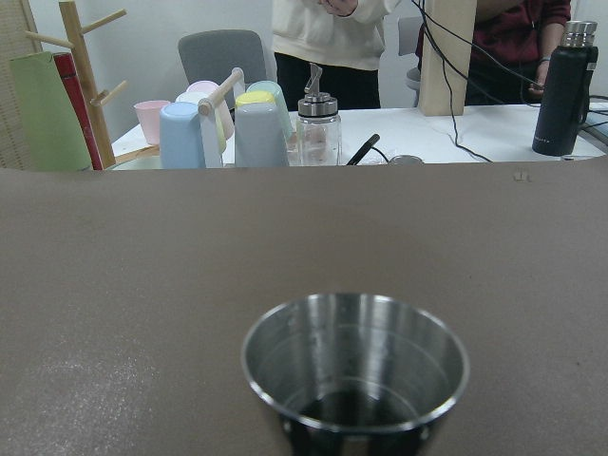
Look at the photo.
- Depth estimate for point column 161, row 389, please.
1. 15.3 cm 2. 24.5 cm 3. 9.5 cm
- 2
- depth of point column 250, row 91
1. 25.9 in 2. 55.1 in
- 1
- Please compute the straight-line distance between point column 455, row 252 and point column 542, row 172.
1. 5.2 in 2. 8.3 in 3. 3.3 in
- 2
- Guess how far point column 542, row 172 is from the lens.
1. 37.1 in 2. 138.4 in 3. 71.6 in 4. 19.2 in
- 4
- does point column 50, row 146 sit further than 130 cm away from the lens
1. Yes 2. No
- 2
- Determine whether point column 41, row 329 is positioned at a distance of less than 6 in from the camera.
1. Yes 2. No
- 2
